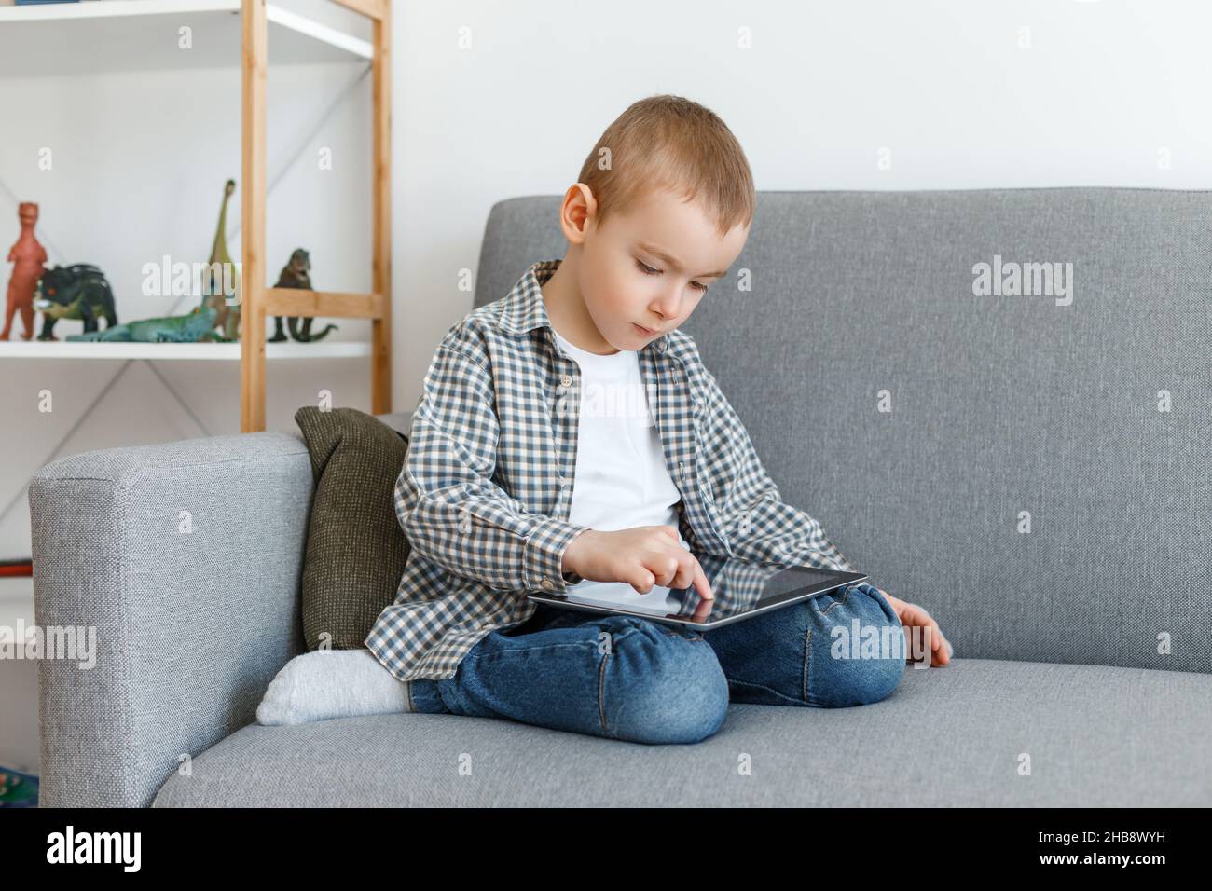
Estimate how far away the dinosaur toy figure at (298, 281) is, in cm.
167.2
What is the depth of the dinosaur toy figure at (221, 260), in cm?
166.4
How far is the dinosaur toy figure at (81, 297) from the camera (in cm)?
172.6
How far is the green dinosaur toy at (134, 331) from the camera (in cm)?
160.2
